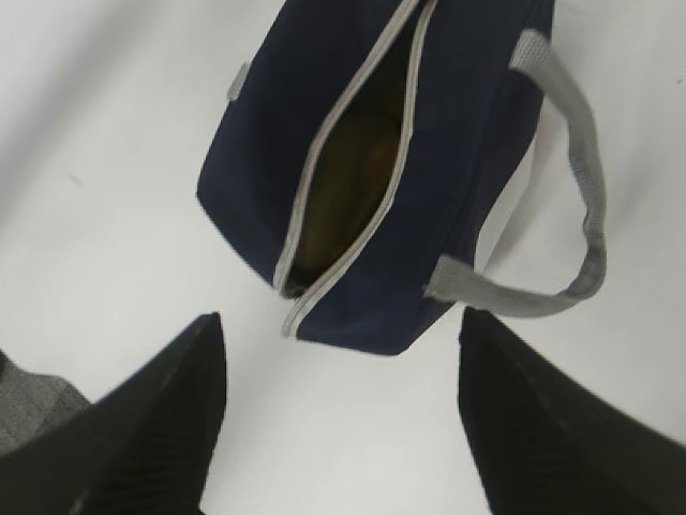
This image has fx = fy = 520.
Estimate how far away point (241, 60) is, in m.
0.525
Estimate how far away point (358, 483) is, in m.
0.411
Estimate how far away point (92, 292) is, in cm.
51.7
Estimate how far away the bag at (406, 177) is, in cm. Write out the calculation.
True size: about 22.7 cm
Edge pixels: (200, 177), (602, 177)
Size in pixels = 602 - 200 = 402 px
Distance = focal length * true size / size in pixels = 520 * 22.7 / 402 = 29.4 cm
